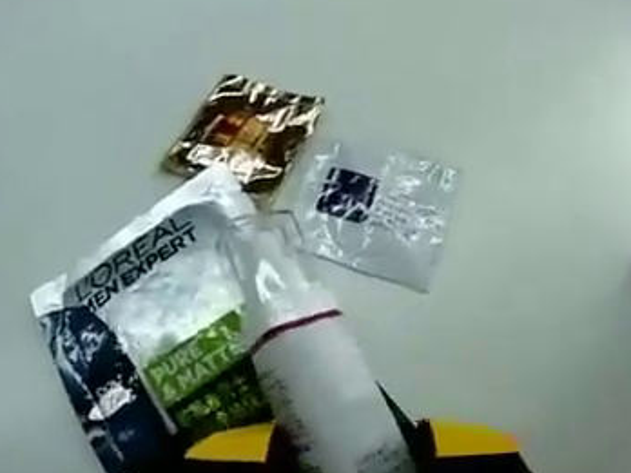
> What's the difference between how far the spot at (106, 261) is and how far the spot at (285, 376) is from the camera?
0.048 m
> At what distance from the camera does the spot at (213, 40) appear?
0.219 m
> Estimate the distance from the camera to the spot at (180, 256).
0.154 m
> Estimate depth: the spot at (109, 470).
0.121 m
> What's the straight distance from the spot at (180, 256) over to the spot at (363, 191)?
0.083 m
> Tell me the distance between the camera and the spot at (363, 191).
0.164 m
